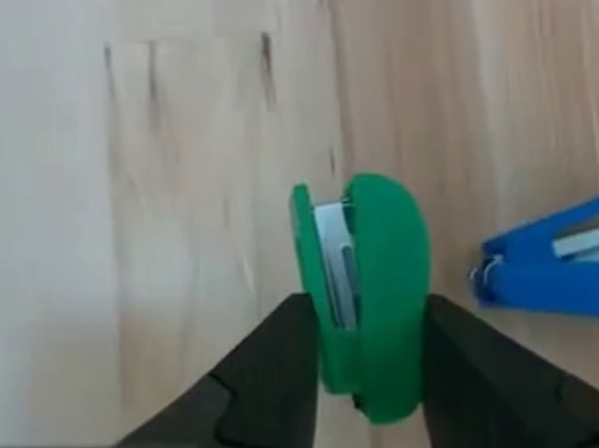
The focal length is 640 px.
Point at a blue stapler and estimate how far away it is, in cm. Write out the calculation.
Position in the image: (588, 273)
Endpoints: (553, 215), (590, 315)
Span in pixels = sqrt((590 - 553)^2 + (315 - 215)^2) = 107 px
Actual span ≈ 2.2 cm
Depth = focal length * actual span / span in pixels = 640 * 2.2 / 107 = 13.2 cm
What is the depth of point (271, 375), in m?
0.074
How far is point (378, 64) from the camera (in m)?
0.151
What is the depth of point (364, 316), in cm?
10.4
